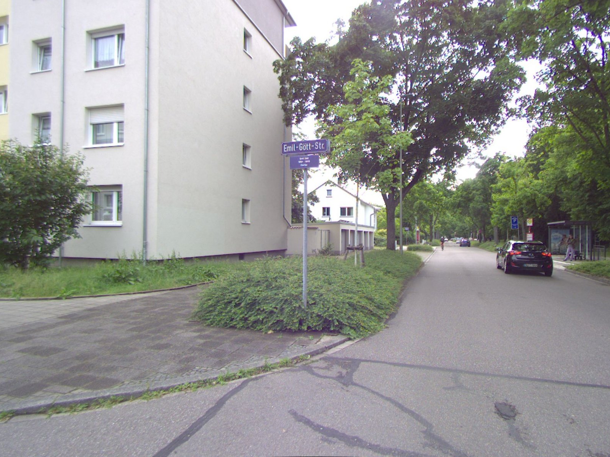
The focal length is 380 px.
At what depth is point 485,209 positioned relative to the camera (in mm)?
57444

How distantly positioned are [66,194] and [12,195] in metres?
1.34

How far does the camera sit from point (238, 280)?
701cm

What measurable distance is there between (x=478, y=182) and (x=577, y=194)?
25.5 metres

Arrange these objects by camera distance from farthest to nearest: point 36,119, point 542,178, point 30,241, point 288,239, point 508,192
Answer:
point 508,192, point 542,178, point 288,239, point 36,119, point 30,241

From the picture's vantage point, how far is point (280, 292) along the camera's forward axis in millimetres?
6367

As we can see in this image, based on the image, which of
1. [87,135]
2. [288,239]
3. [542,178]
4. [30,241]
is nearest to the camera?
[30,241]

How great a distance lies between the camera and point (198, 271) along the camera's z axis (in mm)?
11603

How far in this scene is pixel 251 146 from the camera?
65.2ft

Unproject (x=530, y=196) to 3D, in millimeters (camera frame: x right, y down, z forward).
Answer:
(20799, -2839, 33951)

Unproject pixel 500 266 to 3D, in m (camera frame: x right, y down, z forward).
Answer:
(9.90, 1.82, 18.60)

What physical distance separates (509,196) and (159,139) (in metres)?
31.9

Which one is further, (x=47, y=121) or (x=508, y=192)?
(x=508, y=192)

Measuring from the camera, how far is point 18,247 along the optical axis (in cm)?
1093

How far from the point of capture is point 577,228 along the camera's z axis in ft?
85.3

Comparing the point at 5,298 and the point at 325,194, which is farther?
the point at 325,194

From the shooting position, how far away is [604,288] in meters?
11.2

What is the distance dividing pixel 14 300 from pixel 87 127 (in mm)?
8299

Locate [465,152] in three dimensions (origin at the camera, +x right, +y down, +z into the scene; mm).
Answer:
(9086, -4091, 20901)

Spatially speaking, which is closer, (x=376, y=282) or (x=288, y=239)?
(x=376, y=282)

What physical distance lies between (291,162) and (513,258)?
1290 centimetres

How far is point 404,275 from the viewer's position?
13453mm

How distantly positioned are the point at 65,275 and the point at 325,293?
6800 mm
